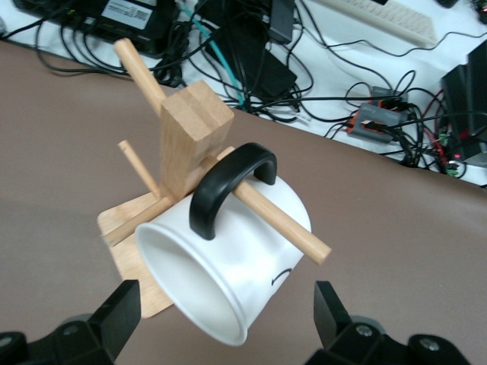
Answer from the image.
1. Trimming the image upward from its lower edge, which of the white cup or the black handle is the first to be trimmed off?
the white cup
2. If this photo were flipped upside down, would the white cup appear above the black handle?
yes
